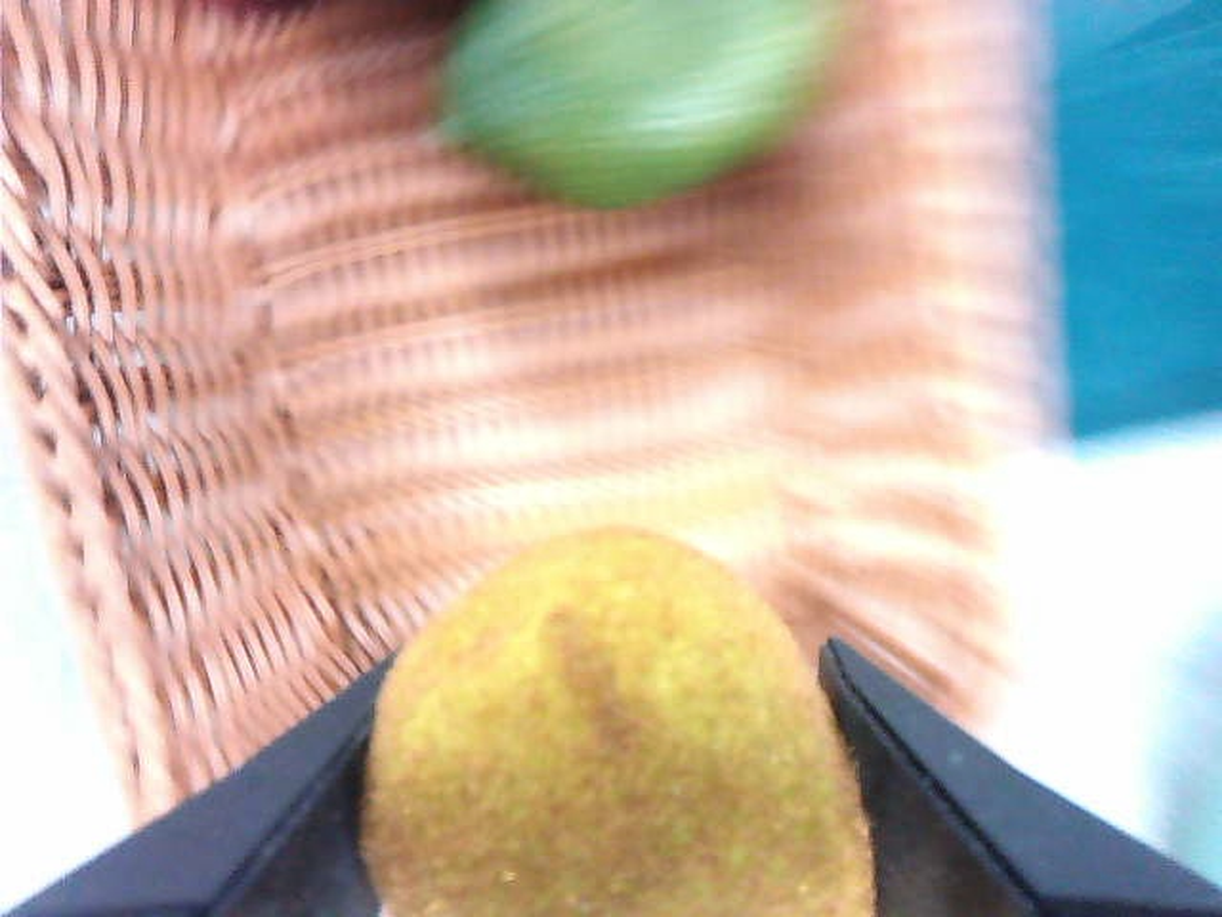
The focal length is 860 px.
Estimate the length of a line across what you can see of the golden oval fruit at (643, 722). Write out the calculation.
Actual span: about 4.9 cm
Opposite edges: (375, 722), (835, 722)
Span in pixels = 835 - 375 = 460 px
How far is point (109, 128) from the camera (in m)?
0.186
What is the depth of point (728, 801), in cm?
8.3
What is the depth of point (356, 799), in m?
0.094
